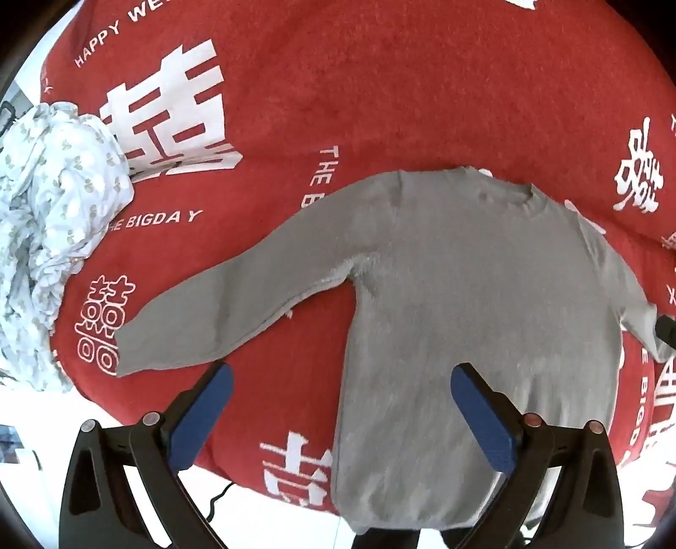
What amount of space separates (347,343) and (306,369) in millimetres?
52

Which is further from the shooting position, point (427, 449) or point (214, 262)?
point (214, 262)

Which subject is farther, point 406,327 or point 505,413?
point 406,327

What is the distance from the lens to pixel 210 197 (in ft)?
1.26

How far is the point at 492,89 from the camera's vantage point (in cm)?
20.6

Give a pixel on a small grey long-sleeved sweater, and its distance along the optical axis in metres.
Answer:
[456, 304], 0.258 metres

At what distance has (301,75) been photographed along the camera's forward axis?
0.25 metres

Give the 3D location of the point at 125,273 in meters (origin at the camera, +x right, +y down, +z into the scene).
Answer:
(-0.360, -0.023, 0.333)

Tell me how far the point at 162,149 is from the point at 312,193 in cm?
32.6

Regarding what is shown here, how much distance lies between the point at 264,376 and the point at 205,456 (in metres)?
0.16

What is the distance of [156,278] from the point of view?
1.074 feet

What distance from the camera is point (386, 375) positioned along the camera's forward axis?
0.24 metres

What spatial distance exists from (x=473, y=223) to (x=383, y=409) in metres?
0.24

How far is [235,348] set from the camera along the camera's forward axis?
0.29 meters

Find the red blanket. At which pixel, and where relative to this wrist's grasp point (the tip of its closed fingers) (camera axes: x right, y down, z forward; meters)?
(338,106), offset (0.000, -0.274, 0.158)

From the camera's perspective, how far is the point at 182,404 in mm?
75

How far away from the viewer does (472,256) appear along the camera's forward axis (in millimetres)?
276

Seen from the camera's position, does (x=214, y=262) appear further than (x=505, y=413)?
Yes

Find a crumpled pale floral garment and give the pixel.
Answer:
(51, 220)

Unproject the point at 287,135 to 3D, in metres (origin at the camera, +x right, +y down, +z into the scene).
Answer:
(-0.080, -0.233, 0.352)

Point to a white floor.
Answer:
[38,406]
